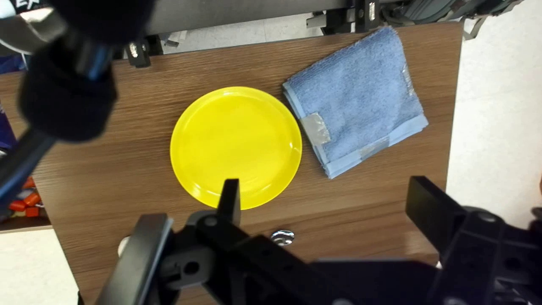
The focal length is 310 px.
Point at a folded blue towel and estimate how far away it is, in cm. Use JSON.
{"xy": [360, 97], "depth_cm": 43.1}
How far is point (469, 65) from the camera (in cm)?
126.0
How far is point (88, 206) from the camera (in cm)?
44.2
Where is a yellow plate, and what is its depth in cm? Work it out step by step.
Pixel: (235, 144)
Edge pixels: (170, 143), (302, 152)
Apparent size = sqrt((302 - 170)**2 + (152 - 143)**2) = 132 px
Physical size ~ 18.6 cm
Depth = focal length * physical size / apparent size = 310 * 18.6 / 132 = 43.7 cm
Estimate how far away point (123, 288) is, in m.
0.083
